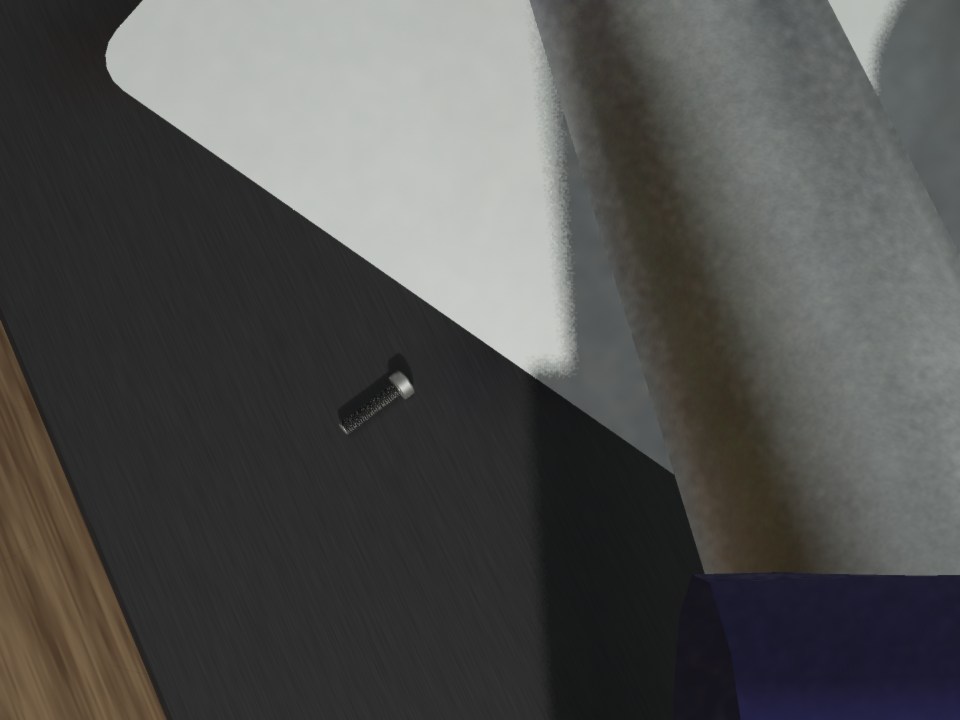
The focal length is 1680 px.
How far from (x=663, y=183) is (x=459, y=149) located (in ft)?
1.022

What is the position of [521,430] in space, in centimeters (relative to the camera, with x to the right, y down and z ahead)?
(1.4, 2.4, 56.7)

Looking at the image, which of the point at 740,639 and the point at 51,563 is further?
the point at 51,563

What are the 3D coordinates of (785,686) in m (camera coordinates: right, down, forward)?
(0.037, 0.039, 0.201)

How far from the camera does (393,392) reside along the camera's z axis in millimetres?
564

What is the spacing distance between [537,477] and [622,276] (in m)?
0.267

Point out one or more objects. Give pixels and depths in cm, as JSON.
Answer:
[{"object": "bolt", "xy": [379, 401], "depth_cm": 56.3}]

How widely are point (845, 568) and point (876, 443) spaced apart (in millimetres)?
20

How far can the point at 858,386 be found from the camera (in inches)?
9.69

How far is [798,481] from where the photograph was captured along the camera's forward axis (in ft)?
0.792

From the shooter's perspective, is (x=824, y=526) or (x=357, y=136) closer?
(x=824, y=526)

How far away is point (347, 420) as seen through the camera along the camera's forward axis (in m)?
0.561

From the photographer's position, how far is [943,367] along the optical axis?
0.816 ft

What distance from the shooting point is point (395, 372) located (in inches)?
22.26

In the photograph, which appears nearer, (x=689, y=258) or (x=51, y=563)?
(x=689, y=258)

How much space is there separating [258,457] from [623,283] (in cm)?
28.6

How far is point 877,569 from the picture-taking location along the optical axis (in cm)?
22.7

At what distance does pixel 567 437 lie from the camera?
567 mm
